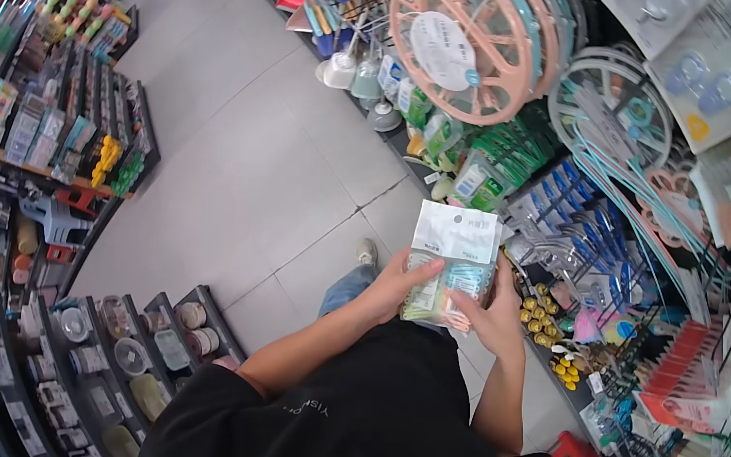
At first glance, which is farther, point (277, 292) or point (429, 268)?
point (277, 292)

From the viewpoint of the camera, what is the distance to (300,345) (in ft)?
1.250

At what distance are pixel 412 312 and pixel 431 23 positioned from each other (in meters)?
0.490

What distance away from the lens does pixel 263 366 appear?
382mm

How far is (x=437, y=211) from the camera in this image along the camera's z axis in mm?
369

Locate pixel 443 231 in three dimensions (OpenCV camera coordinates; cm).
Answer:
(9.6, 0.4, 36.2)

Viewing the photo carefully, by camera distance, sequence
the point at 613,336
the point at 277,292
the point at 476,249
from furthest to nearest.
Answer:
the point at 277,292, the point at 613,336, the point at 476,249

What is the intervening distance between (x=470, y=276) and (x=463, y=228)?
6.2 centimetres

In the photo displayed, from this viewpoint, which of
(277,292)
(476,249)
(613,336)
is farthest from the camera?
(277,292)

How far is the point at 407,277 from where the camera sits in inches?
14.12

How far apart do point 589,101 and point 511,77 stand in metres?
0.175

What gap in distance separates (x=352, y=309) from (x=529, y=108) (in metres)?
0.768

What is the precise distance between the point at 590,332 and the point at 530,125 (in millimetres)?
690

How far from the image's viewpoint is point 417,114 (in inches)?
35.46

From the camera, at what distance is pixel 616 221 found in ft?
1.997

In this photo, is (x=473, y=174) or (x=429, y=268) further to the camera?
(x=473, y=174)

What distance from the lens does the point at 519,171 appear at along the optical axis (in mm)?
672

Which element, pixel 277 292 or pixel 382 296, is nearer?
pixel 382 296

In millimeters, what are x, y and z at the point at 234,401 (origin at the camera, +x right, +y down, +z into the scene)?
(-139, 182, 251)

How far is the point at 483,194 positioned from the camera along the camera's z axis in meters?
0.797

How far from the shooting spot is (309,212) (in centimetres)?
169.6

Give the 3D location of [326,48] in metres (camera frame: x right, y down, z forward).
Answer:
(-0.196, -0.838, 1.207)

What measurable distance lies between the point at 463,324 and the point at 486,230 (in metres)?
0.130
